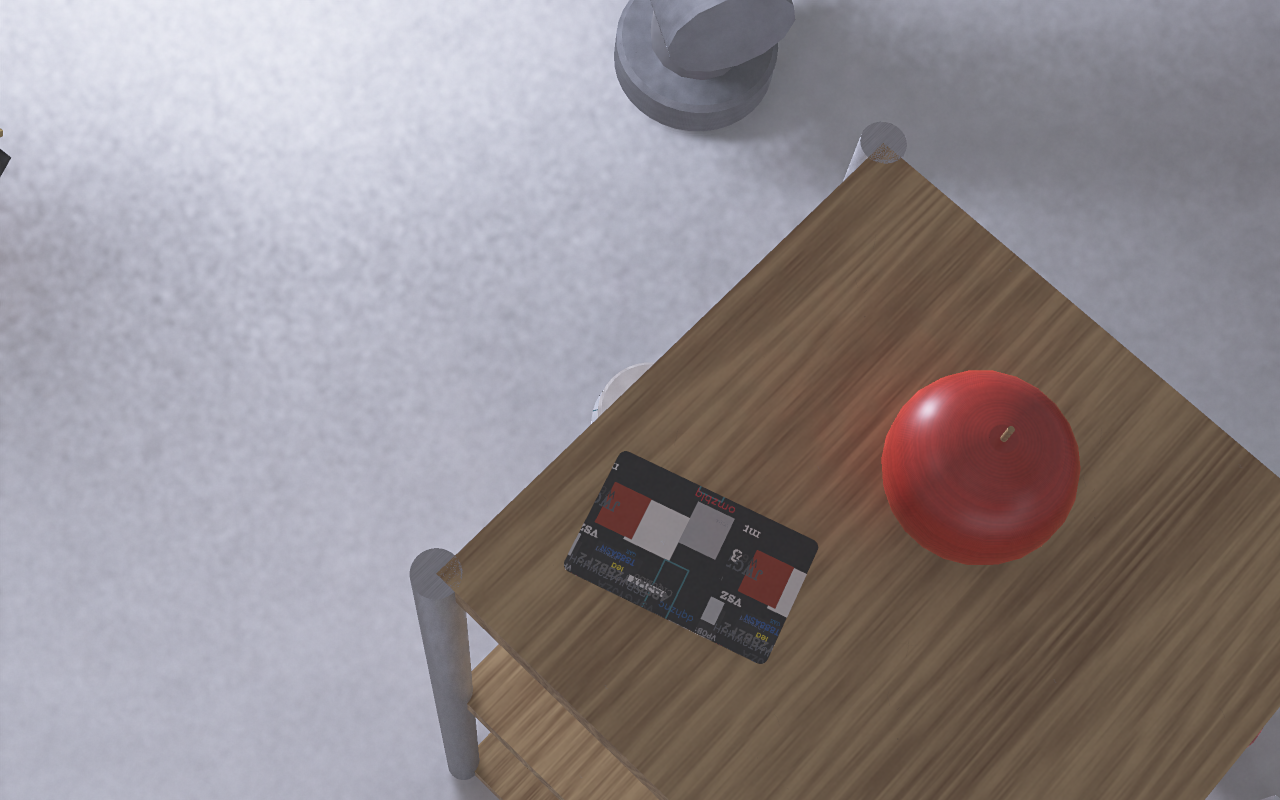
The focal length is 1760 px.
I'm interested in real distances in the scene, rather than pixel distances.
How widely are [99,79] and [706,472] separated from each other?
29.81 inches

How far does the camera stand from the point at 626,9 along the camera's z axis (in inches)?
50.42

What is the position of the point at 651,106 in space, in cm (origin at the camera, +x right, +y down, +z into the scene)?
(0.8, -21.2, 126.9)

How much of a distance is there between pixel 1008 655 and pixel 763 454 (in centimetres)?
12.2

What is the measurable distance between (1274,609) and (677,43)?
0.62 m

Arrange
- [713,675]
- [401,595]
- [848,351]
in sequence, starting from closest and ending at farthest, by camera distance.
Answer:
[713,675], [848,351], [401,595]

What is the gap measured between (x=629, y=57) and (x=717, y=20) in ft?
0.39

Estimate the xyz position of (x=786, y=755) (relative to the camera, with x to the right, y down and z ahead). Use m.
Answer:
(0.055, 0.132, 0.655)

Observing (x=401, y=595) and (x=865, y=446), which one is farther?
(x=401, y=595)

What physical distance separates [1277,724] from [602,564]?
0.68 m

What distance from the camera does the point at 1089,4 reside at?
1351 mm

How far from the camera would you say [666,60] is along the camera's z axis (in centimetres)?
125.6

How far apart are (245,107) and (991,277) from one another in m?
0.71

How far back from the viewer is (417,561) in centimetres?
67.0

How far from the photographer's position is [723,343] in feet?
2.33

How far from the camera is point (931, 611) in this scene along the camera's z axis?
678 mm

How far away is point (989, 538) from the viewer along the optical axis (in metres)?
0.64

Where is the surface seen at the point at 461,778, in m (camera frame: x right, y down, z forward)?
(-0.113, 0.239, 1.109)

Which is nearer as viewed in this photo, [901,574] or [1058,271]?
[901,574]

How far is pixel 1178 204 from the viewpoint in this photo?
4.252 feet

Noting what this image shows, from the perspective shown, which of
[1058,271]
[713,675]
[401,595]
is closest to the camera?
[713,675]

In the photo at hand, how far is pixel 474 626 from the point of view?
1.15 m
